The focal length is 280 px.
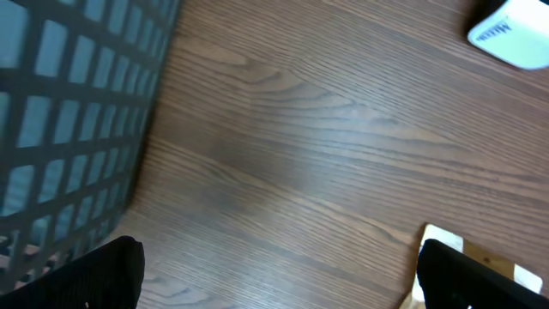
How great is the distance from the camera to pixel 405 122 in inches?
12.70

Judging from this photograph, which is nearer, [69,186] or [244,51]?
[69,186]

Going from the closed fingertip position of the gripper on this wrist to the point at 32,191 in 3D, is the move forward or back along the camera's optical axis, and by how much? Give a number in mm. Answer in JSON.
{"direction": "forward", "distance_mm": 54}

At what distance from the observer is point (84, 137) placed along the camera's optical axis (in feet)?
0.600

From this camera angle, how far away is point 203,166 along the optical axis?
32.8 cm

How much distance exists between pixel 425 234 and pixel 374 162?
4.16 inches

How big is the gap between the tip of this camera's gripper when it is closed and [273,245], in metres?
0.254

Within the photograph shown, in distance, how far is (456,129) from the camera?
1.060ft

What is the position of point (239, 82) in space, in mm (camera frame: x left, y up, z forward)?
(41, 83, 319)

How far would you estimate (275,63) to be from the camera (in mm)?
317

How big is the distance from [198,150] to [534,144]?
15.54 inches

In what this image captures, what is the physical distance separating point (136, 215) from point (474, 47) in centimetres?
44.0

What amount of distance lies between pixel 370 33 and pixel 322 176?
0.172 meters

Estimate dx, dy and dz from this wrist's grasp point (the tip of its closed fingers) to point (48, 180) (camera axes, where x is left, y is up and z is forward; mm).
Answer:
(130, 19, 64)

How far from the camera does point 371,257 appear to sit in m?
0.339

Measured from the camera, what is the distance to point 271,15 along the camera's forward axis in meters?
0.312

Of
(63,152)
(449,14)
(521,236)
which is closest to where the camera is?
(63,152)

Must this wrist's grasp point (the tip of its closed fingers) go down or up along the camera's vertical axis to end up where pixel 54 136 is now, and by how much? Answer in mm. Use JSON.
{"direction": "up", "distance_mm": 44}

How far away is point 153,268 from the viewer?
34.1 cm

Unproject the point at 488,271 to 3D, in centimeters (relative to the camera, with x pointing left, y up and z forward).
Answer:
(-5.5, -3.0, 7.1)

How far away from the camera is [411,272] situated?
0.341 m

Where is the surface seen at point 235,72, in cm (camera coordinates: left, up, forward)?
(4.6, 9.4, 31.8)

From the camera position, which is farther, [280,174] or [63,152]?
[280,174]

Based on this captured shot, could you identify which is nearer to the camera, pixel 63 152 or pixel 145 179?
pixel 63 152

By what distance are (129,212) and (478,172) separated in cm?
41.9

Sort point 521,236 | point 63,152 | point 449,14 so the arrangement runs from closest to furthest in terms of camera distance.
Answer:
1. point 63,152
2. point 449,14
3. point 521,236

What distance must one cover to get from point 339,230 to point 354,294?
0.086 metres
